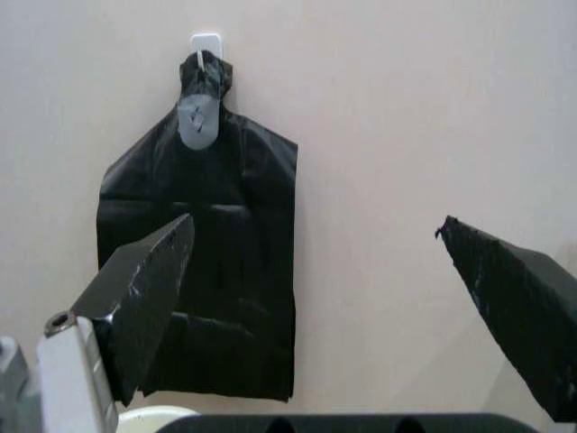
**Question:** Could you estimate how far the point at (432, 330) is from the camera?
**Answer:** Estimated at 48.9 cm.

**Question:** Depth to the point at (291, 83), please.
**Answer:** Maybe 45.0 cm.

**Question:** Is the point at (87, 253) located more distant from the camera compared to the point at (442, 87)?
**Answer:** yes

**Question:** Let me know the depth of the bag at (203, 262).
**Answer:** About 44.5 cm from the camera.

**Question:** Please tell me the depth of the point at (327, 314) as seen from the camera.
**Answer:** The camera is 49.9 cm from the point at (327, 314).

